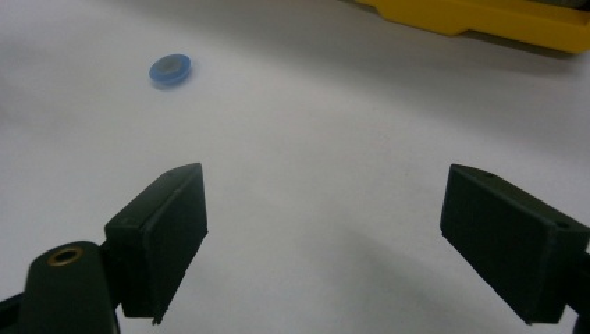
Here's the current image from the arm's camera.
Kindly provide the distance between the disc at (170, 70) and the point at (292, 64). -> 3 inches
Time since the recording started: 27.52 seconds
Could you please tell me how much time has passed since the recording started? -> 27.52 seconds
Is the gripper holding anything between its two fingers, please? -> No, nothing.
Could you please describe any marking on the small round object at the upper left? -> A greyish centre with a blue rim
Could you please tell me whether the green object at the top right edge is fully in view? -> The object at the top right edge is yellow rather than green, and it is only partly in view.
